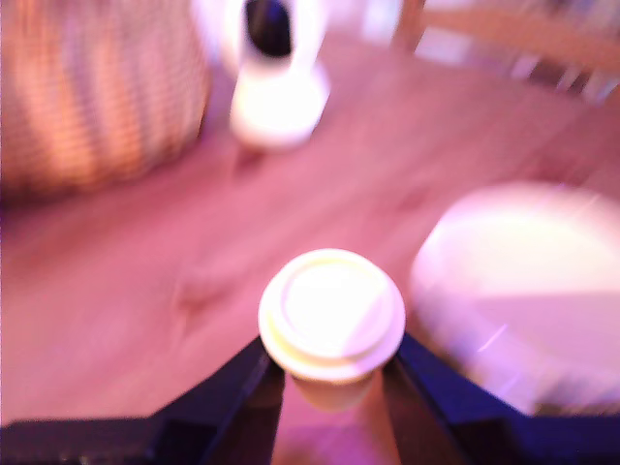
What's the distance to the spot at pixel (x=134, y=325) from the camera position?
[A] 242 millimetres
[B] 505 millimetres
[A] 242 millimetres
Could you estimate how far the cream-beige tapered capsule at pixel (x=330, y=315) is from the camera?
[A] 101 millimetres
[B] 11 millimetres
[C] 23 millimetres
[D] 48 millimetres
[A] 101 millimetres
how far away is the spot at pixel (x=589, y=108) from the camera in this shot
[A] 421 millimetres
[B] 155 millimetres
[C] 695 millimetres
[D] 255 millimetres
[A] 421 millimetres
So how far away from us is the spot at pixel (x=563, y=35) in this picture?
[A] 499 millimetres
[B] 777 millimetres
[A] 499 millimetres
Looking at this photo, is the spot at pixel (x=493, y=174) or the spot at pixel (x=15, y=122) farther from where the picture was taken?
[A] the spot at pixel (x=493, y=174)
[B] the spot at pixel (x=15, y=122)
[A] the spot at pixel (x=493, y=174)
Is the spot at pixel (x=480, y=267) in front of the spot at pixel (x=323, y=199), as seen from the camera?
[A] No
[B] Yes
[B] Yes
